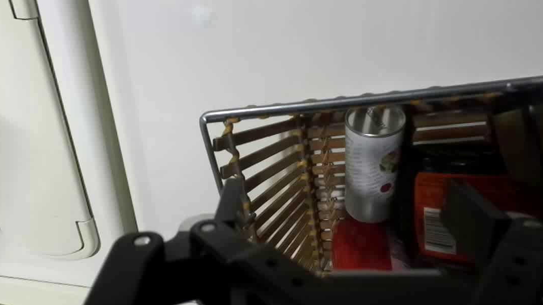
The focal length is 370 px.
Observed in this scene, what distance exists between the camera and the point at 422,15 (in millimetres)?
244

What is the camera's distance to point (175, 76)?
0.964 feet

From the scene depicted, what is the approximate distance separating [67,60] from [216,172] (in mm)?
179

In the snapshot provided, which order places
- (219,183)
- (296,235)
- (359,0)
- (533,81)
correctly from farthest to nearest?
(296,235), (359,0), (219,183), (533,81)

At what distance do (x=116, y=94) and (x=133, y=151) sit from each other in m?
0.05

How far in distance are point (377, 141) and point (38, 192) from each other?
34.1 centimetres

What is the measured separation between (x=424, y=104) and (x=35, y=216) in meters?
0.40

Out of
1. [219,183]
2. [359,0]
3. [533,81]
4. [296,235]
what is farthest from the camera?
[296,235]

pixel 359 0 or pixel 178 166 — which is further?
pixel 178 166

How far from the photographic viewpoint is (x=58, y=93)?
1.062 feet

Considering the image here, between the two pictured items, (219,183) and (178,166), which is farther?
(178,166)

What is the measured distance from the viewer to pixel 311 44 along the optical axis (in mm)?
262

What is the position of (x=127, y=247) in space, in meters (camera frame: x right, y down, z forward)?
(-0.040, 0.026, 0.105)

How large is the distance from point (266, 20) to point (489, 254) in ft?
0.67

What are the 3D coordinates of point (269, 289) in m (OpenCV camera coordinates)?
(0.000, 0.031, 0.084)

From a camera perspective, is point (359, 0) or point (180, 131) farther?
point (180, 131)

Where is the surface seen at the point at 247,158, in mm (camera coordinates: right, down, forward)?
(-16, 4, 243)

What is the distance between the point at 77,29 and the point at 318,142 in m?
0.21

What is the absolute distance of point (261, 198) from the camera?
263 mm

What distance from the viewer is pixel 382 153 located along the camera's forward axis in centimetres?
24.6

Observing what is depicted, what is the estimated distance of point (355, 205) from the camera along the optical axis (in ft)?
0.95

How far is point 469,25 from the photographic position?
0.24 meters

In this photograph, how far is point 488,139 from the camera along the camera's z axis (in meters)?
0.24
